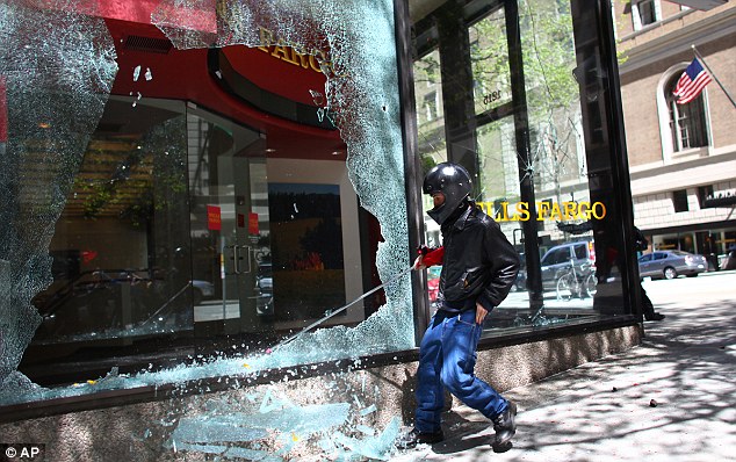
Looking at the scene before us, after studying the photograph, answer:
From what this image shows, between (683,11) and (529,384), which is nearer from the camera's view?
(529,384)

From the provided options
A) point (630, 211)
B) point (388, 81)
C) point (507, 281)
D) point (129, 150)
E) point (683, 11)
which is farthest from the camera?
point (683, 11)

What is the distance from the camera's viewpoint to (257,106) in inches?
338

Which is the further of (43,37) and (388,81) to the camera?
(388,81)

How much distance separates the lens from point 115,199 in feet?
30.4

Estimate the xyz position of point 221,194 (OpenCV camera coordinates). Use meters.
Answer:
(-2.27, -0.56, 9.43)

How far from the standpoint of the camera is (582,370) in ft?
17.7

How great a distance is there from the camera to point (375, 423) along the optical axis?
13.5 feet

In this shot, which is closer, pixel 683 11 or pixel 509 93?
pixel 509 93

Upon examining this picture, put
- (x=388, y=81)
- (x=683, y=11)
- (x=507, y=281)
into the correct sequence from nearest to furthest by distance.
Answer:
(x=507, y=281)
(x=388, y=81)
(x=683, y=11)

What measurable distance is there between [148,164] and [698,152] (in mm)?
28775

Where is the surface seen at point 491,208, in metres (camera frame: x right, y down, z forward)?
(1.28, -0.23, 6.33)

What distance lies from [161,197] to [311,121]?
8.37 feet

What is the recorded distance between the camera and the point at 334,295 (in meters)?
9.44

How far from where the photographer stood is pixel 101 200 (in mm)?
9211

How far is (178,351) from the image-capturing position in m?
6.64

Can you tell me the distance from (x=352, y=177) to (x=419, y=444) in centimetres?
217

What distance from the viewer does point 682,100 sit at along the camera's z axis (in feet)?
69.3

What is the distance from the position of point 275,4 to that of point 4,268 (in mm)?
2552

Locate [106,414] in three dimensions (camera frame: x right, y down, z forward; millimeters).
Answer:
(-1404, 987, 3273)

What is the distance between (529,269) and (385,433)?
3317 millimetres

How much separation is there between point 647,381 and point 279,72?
18.6ft

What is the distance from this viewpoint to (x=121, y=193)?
927 cm
